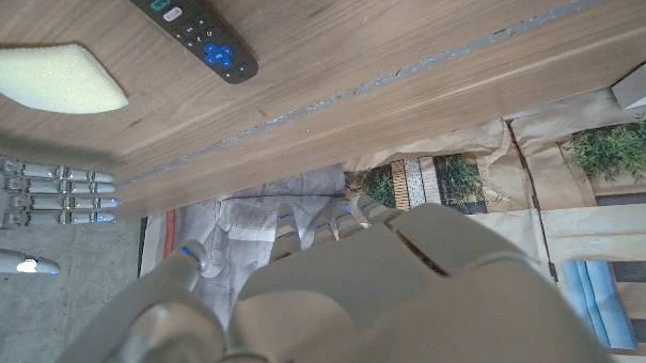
The surface at <90, 279>: less than 10 in from camera?
(a) No
(b) Yes
a
Depth estimate for the surface at <180, 11>, please.
(a) 15 in
(b) 7 in
(c) 72 in
(d) 33 in
b
Please give distance of the surface at <177, 239> from the surface at <378, 64>.
(a) 31 in
(b) 49 in
a
Work out whether the surface at <518, 89> or the surface at <177, 239> is the more distant one.
(a) the surface at <518, 89>
(b) the surface at <177, 239>
b
What depth would a depth sensor at the camera report for the surface at <34, 160>?
(a) 15 in
(b) 24 in
a
